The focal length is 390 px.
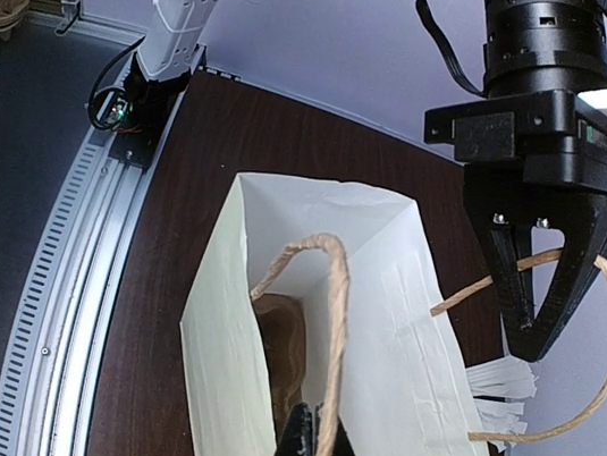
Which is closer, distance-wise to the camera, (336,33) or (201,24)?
(201,24)

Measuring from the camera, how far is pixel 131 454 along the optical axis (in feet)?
1.272

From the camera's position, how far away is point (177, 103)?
626mm

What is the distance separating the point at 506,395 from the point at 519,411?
0.047m

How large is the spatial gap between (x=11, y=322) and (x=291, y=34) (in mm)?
662

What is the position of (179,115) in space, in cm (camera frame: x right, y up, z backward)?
(-21.2, 19.2, -61.8)

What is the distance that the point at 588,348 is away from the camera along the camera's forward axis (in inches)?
20.86

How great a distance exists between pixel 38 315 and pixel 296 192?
41.4 centimetres

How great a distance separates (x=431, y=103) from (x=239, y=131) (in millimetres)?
429

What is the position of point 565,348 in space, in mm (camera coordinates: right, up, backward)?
(483, -228, -575)

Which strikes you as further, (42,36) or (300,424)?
(42,36)

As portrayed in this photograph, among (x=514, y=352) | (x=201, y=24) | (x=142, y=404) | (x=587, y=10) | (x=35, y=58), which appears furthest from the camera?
(x=35, y=58)

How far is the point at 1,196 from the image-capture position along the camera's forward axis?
43.8 centimetres

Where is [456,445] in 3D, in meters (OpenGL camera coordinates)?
(0.084, -0.120, -0.178)

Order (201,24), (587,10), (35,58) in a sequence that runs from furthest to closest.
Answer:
(35,58)
(201,24)
(587,10)

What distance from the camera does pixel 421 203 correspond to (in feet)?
2.466

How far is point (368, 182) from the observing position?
28.33 inches

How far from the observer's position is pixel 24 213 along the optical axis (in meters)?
0.446

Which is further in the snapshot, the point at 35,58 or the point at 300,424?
the point at 35,58

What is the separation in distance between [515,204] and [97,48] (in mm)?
742

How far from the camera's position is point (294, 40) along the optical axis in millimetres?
674

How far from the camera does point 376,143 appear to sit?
0.773 m

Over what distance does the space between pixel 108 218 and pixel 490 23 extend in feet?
1.687
